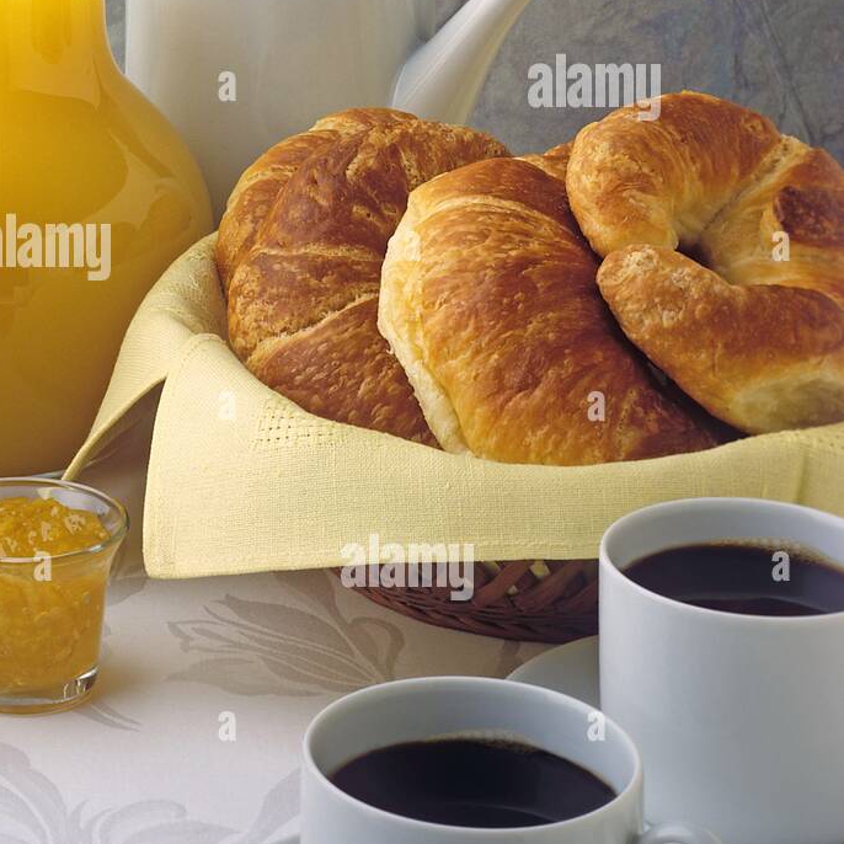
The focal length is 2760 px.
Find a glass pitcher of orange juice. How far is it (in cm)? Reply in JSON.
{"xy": [46, 110], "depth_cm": 99.5}
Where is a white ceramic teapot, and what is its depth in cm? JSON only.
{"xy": [300, 11], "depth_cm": 104.3}
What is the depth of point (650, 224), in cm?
88.7
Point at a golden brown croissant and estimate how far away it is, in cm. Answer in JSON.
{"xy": [518, 329], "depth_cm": 86.4}
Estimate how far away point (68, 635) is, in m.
0.849
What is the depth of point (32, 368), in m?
1.002
